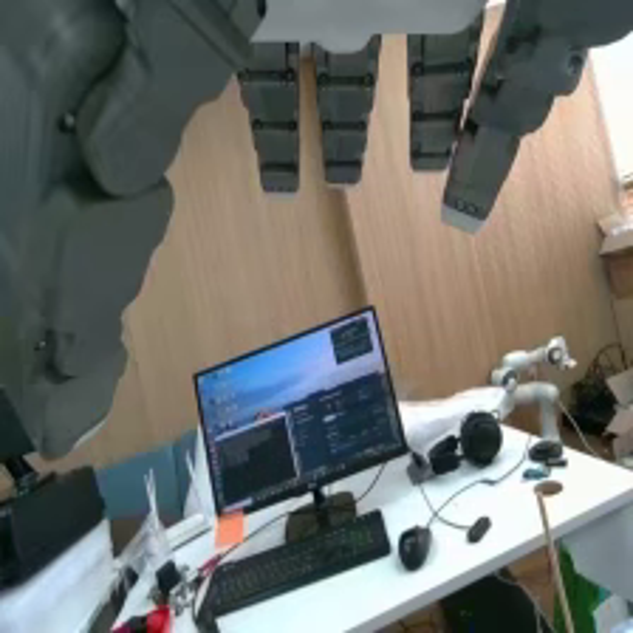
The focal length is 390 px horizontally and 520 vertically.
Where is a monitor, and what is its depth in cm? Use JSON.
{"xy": [306, 411], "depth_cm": 107.8}
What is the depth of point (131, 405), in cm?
266.2
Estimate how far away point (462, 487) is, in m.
0.984
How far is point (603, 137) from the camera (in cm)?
306.0
